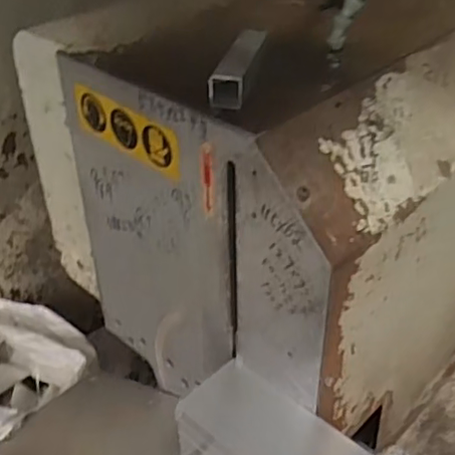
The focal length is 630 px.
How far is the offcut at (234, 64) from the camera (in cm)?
53.5
